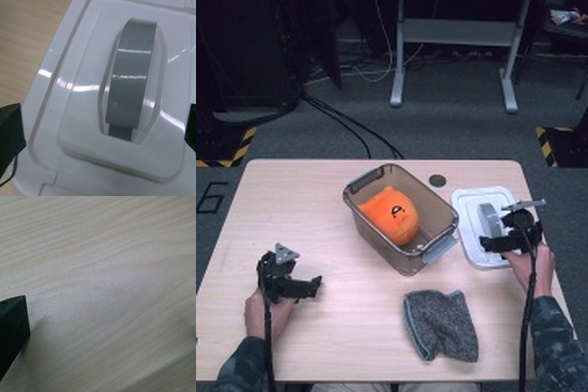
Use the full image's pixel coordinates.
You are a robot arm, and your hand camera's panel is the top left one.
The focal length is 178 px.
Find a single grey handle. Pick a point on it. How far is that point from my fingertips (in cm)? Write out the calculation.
Where the fingertips would meet: pixel (102, 108), depth ≈ 11.2 cm
Single grey handle: pixel (130, 86), depth ≈ 12.4 cm
Ahead = object depth - fingertip depth = 12.4 - 11.2 = 1.2 cm
Right of the fingertips ≈ 2.0 cm
Down from the fingertips ≈ -1.5 cm
Straight-line distance = √(ahead² + right² + down²) = √(1.2² + 2.0² + (-1.5)²) = 2.8 cm
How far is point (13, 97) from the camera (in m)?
0.163
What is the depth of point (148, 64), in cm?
12.2
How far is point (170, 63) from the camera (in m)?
0.178
